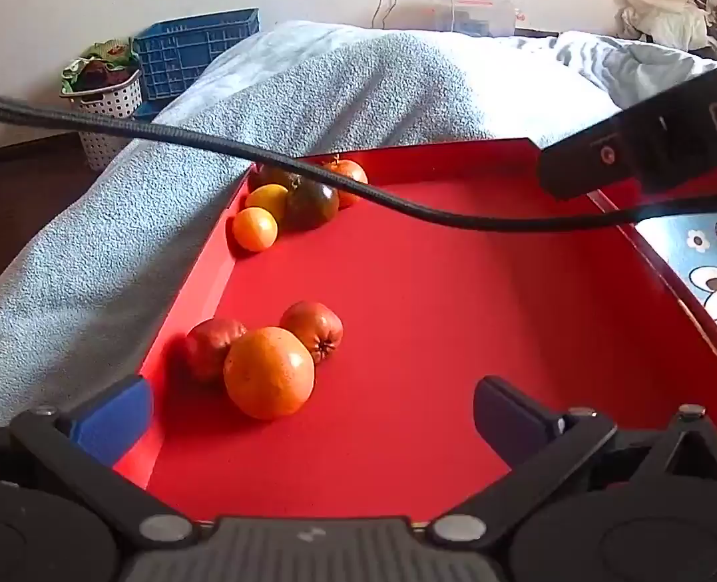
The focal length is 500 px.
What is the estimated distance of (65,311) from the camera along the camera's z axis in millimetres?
356

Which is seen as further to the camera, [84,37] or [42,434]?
[84,37]

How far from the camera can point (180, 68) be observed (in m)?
1.667

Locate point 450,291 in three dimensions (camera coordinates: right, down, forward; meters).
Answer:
(0.053, 0.001, 0.287)

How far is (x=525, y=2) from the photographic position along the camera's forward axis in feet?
6.070

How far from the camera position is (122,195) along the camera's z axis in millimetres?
380

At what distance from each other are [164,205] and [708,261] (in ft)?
1.435

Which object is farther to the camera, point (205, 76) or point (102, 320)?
point (205, 76)

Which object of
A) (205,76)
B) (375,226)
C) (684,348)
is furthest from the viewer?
(205,76)

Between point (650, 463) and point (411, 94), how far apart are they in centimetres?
39.5

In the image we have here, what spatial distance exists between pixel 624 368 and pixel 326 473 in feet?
0.492

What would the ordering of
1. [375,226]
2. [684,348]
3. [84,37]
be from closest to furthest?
1. [684,348]
2. [375,226]
3. [84,37]

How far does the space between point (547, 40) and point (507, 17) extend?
769mm

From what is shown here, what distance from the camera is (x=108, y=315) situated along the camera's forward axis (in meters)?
0.363

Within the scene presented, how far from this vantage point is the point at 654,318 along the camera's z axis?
21.7cm

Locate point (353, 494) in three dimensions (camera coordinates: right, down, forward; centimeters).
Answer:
(-0.1, 8.2, 19.0)

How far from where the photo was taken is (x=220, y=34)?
160.6 centimetres

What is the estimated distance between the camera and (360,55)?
16.16 inches

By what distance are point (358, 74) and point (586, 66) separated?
0.796 meters

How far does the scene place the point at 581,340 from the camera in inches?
9.41

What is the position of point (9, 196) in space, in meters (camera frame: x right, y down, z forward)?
(-1.511, -0.400, 1.764)

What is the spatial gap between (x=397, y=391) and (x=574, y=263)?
0.468ft

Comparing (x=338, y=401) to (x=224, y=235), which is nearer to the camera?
(x=338, y=401)
